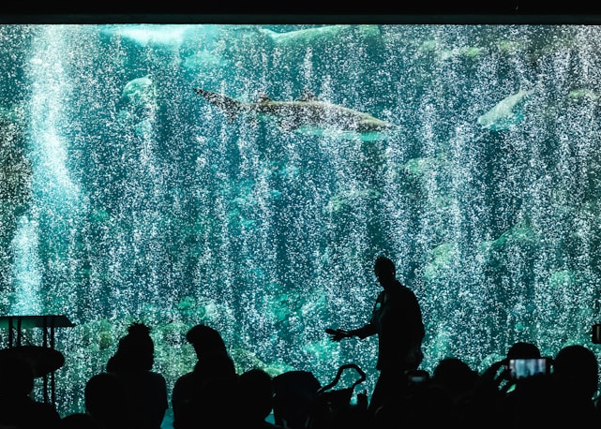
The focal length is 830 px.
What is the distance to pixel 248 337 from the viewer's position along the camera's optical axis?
16.6 m

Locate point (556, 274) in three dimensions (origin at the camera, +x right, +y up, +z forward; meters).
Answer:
(4.77, -1.12, 15.24)

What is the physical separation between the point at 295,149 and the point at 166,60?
5372 millimetres

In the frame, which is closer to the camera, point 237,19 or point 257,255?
point 237,19

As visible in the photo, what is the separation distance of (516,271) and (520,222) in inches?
53.9

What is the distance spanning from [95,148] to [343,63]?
624cm

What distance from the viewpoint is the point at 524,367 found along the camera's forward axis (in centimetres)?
305

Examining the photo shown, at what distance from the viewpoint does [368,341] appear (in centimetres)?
1584

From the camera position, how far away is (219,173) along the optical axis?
740 inches

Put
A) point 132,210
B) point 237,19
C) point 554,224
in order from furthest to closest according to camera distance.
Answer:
point 132,210
point 554,224
point 237,19

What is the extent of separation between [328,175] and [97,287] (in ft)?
18.2

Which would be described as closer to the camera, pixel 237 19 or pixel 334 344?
pixel 237 19

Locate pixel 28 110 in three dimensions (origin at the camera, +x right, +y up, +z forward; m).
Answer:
(-5.94, 2.28, 18.47)

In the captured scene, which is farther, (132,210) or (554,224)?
(132,210)

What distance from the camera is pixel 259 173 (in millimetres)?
17644

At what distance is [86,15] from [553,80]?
10.4 metres

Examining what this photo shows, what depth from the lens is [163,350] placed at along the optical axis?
16081 millimetres

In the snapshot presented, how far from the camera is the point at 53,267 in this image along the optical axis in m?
18.3

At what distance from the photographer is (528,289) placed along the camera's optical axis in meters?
16.0

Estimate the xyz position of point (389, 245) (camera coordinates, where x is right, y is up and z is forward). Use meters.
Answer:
(1.81, -0.64, 16.78)

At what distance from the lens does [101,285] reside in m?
17.9

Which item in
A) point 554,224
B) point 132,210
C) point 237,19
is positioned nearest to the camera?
point 237,19

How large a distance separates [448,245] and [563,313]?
2.76 m
